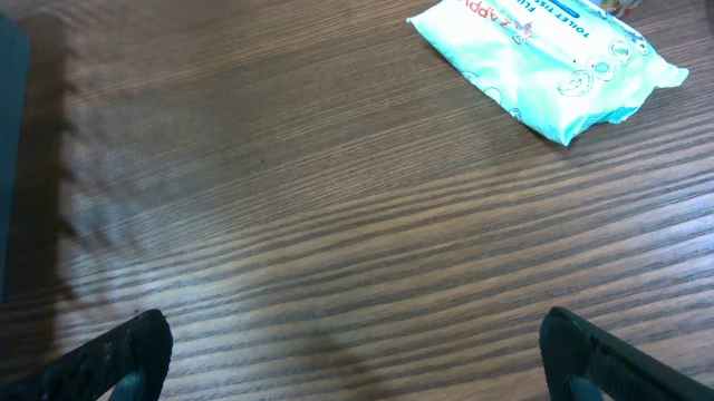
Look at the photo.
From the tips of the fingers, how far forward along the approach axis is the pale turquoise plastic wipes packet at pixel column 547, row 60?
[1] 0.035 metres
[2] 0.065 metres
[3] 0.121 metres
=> 3
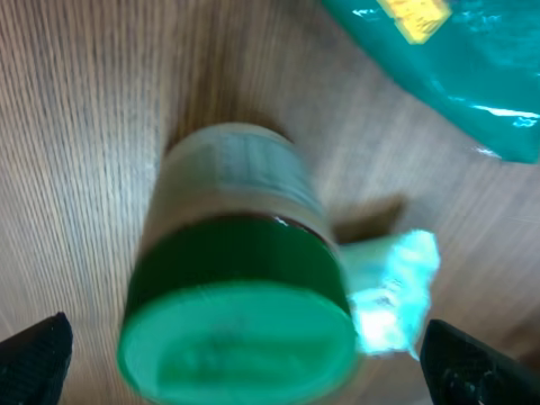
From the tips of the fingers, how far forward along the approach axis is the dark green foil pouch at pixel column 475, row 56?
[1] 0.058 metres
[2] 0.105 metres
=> 1
